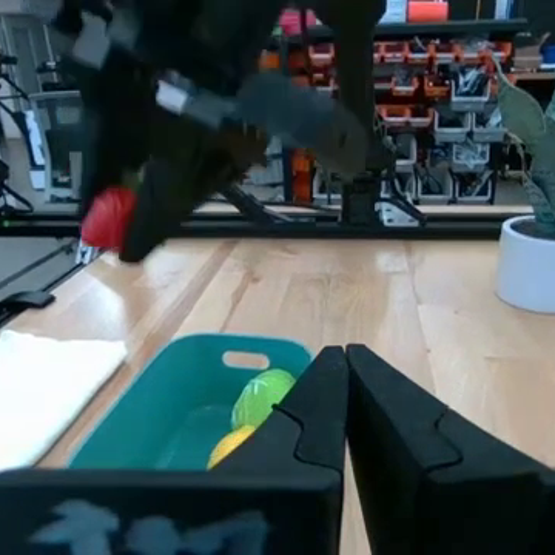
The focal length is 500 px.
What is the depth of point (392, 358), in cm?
43.8
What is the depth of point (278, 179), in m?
2.789
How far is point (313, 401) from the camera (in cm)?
7.6
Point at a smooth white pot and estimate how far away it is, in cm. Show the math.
Position in the image: (549, 262)
Edges: (547, 313), (553, 235)
Size in the image = √((553 - 547)² + (313 - 235)²) = 78 px
Actual size ≈ 8.1 cm
Depth = focal length · actual size / size in the image = 500 · 8.1 / 78 = 51.9 cm
